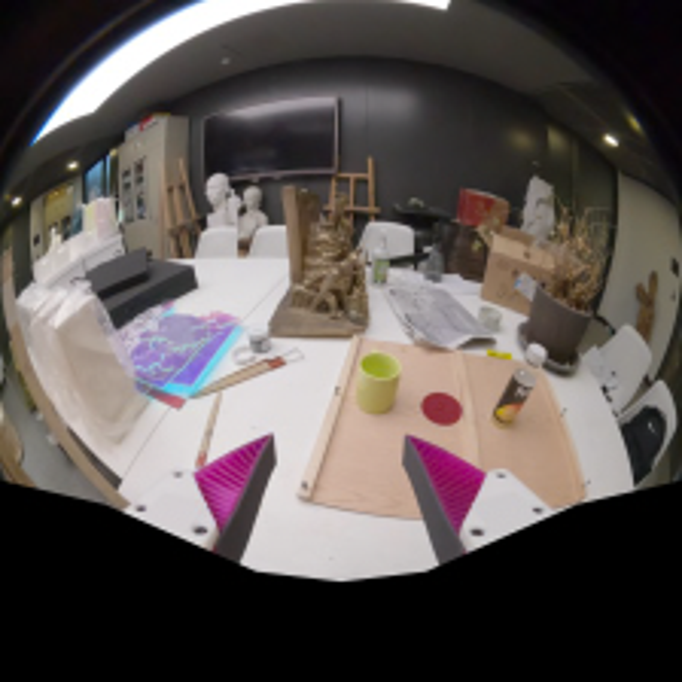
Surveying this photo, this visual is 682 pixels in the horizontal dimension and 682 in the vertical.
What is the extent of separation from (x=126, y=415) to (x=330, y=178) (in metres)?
2.506

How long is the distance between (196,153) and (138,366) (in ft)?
9.726

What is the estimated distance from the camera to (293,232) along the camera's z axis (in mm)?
692

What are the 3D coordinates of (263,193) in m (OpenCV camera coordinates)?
(-0.815, -1.501, 2.350)

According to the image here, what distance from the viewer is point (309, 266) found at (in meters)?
0.786

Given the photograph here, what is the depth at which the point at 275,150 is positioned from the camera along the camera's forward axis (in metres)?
2.029

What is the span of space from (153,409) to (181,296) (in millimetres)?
622

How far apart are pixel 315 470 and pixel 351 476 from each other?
61 mm

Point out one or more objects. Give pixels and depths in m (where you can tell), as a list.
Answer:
- yellow-green cup (379, 382): 0.455 m
- clear bottle (379, 269)
- tan wooden board (458, 452)
- white table (305, 519): 0.327 m
- yellow cap (497, 354): 0.671 m
- wooden model (321, 269): 0.775 m

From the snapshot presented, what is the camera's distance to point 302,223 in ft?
2.392

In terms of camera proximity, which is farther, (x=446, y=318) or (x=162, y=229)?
(x=162, y=229)

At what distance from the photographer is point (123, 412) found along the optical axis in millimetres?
401

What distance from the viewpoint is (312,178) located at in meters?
2.227

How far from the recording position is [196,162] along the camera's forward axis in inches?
85.96

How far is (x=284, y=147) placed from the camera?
2.009m

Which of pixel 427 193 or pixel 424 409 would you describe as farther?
pixel 427 193

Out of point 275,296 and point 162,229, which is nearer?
point 275,296

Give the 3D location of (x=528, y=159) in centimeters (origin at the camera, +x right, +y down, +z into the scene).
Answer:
(192.4, -186.3, 169.2)
